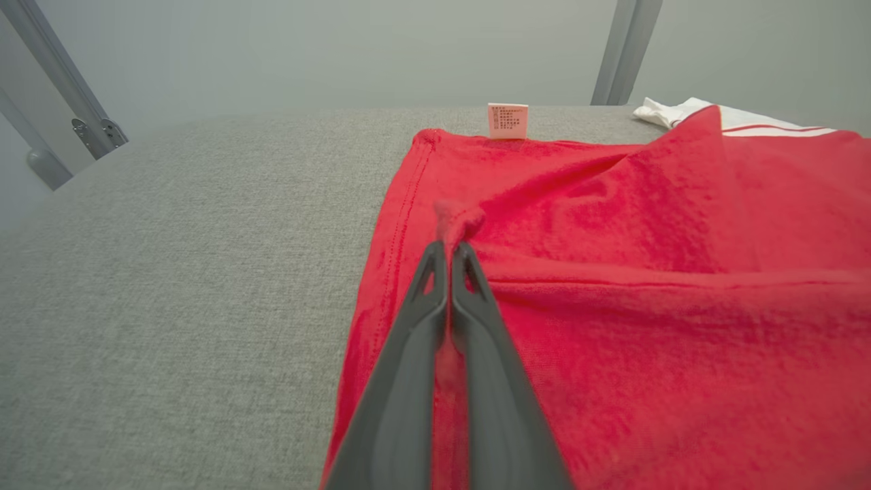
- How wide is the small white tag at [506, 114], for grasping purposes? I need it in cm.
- ~2.6 centimeters
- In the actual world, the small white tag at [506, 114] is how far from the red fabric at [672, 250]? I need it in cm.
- ~12.8 centimeters
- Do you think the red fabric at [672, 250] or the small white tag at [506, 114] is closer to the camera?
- the red fabric
